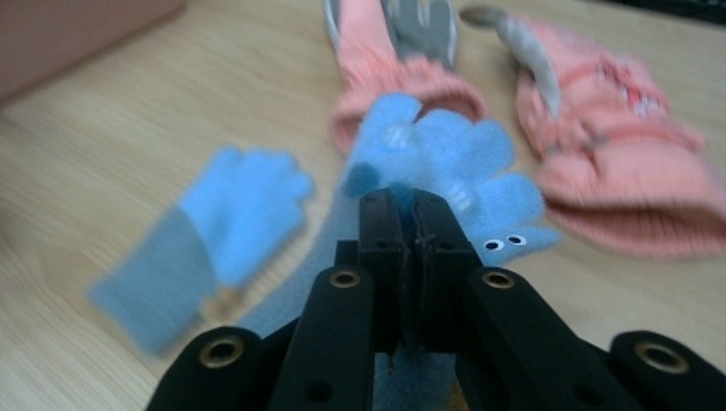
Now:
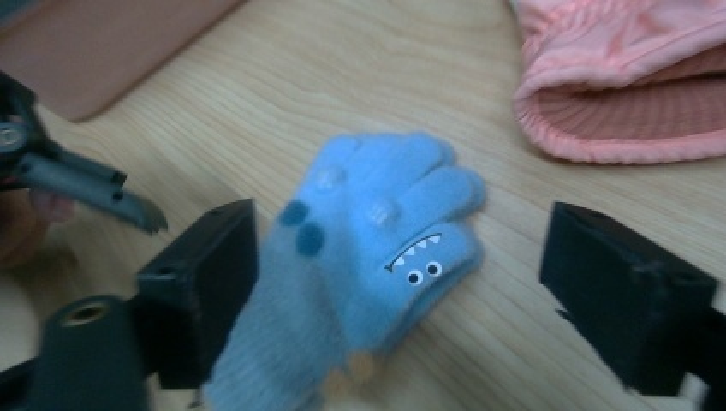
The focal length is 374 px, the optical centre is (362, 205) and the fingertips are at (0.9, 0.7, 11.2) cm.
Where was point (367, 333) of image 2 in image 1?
[230, 274]
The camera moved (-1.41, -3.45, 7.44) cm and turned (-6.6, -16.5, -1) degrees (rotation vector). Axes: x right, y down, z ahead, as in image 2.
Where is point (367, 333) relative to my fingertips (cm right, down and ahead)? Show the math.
Match in image 1: (230, 274)
Lens distortion: small
Without the rotation = (230, 274) rotated by (6.6, 16.5, 1) degrees = (343, 226)
Parallax in y = 226 − 333 = -107 px
Pixels from centre = 226 − 205 = 21 px
Depth = (focal length × move down − pixels from centre × move ahead) / parallax = (374 × (-3.45) − 21 × 7.44) / (-107) = (-1290.3 − 156.24) / (-107) = -1446.54 / (-107) = 13.5 cm
Right of the camera = (x − centre x) × depth / focal length = (367 − 362) × 13.5 / 374 = 0.2 cm
Down from the camera = (y − centre y) × depth / focal length = (333 − 205) × 13.5 / 374 = 4.6 cm
Offset = (right, down, depth) − fingertips = (0.2, 4.6, 13.5) − (0.9, 0.7, 11.2) = (-0.7, 3.9, 2.3) cm
Would closing now pinch that exact spot? no
